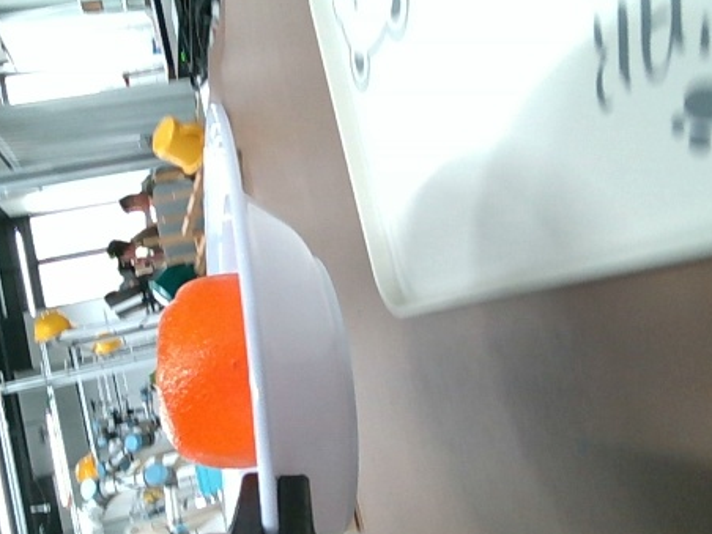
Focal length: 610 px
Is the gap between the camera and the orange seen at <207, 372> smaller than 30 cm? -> Yep.
